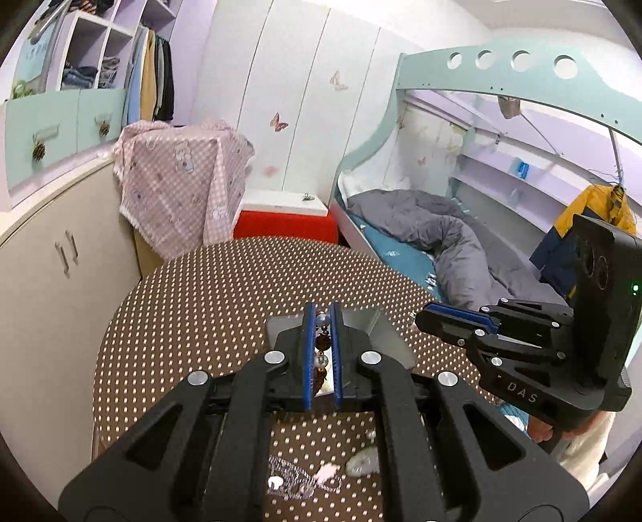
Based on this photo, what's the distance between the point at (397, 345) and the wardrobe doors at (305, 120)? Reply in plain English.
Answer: The Euclidean distance from the point at (397, 345) to the wardrobe doors at (305, 120) measures 161.5 cm.
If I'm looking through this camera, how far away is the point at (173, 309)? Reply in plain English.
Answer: Measured from the camera, the point at (173, 309) is 28.9 cm away.
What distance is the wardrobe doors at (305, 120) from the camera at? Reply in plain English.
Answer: The image puts the wardrobe doors at (305, 120) at a depth of 152.8 cm.
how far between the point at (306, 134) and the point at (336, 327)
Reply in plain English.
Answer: The actual distance between the point at (306, 134) and the point at (336, 327) is close to 169.9 cm.
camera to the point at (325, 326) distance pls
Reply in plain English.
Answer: From where the picture was taken, the point at (325, 326) is about 12.0 cm away.
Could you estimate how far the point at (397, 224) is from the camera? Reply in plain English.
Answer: The camera depth at the point at (397, 224) is 135.8 cm.
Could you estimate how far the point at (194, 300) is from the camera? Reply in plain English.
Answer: Measured from the camera, the point at (194, 300) is 31.6 cm away.
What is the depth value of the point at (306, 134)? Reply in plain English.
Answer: The z-distance from the camera to the point at (306, 134) is 158.2 cm.
